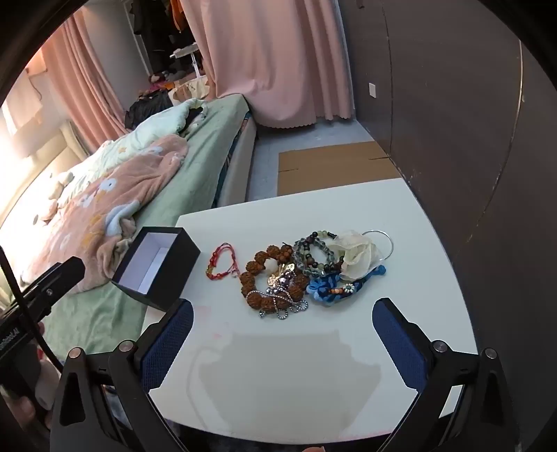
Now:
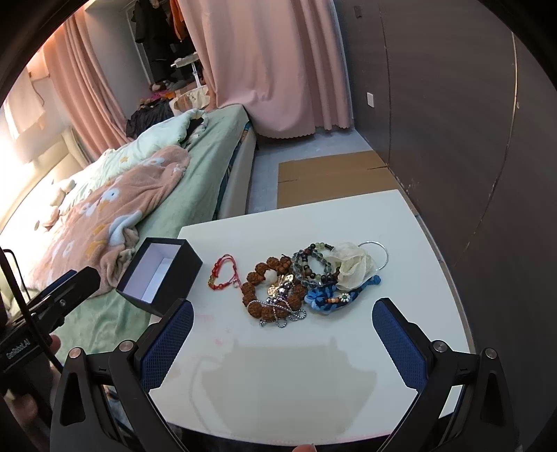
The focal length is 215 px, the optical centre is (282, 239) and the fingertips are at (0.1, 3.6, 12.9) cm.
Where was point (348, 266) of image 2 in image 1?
[352, 255]
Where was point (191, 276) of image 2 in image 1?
[188, 265]
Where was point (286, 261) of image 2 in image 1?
[287, 250]
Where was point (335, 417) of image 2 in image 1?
[337, 413]
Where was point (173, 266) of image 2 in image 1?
[170, 255]
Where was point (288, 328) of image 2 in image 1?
[289, 320]
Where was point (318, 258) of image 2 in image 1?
[321, 247]
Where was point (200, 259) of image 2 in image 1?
[197, 248]
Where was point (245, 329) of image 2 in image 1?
[244, 320]
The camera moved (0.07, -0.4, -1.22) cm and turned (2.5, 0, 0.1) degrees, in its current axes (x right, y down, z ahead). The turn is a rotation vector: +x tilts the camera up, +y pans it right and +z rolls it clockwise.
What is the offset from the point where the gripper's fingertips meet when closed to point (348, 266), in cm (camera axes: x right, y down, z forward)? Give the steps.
Same point in image 1: (352, 255)
Lens distortion: small
Without the rotation = (352, 255) rotated by (-2.5, 0, -0.1) degrees = (352, 264)
Parallax in x = 352 - 348 = 4 px, too small to triangulate
Depth by eye ≈ 24.5 cm
Right of the camera ≈ 7.8 cm
Down from the camera ≈ 3.2 cm
From the fingertips = (right, down, depth) - fingertips = (7.8, 3.2, 24.5) - (0.1, 3.6, 12.9) = (7.7, -0.4, 11.6) cm
If I closed now, would that point be between the fingertips? no
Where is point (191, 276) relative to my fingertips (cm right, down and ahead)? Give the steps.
Same point in image 1: (188, 265)
Lens distortion: small
Without the rotation = (188, 265) rotated by (-2.5, 0, -0.1) degrees = (187, 275)
Parallax in x = 187 - 191 = -4 px, too small to triangulate
Depth by eye ≈ 31.4 cm
Right of the camera ≈ -14.2 cm
Down from the camera ≈ 5.8 cm
From the fingertips = (right, down, depth) - fingertips = (-14.2, 5.8, 31.4) - (0.1, 3.6, 12.9) = (-14.3, 2.2, 18.5) cm
If I closed now, would that point be between the fingertips? no
